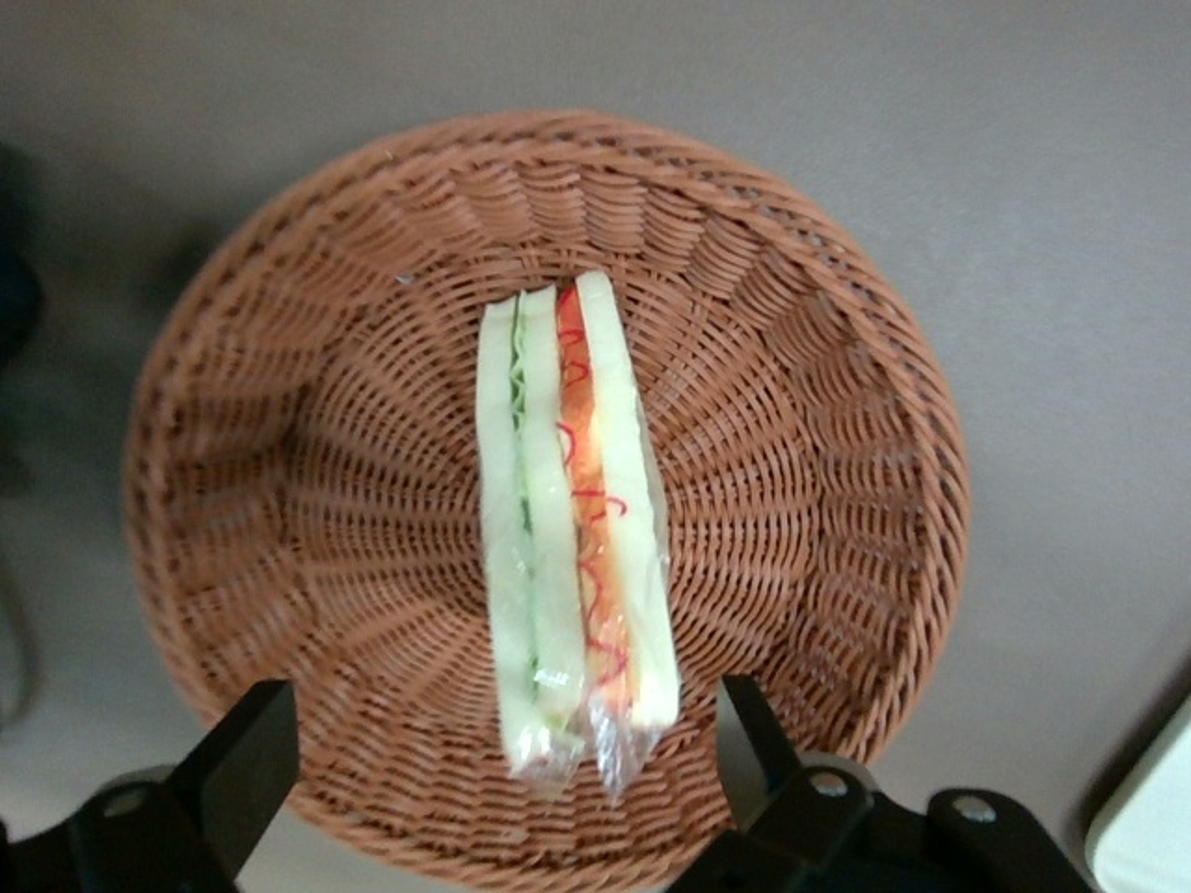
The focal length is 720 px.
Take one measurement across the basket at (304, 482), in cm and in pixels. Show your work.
Real size ≈ 28.6 cm
Edges: (192, 704), (889, 288)
Size in pixels = √((889 − 192)² + (704 − 288)²) = 812 px
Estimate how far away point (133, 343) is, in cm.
28.5
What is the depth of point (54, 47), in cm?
25.5
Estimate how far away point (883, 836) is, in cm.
10.0
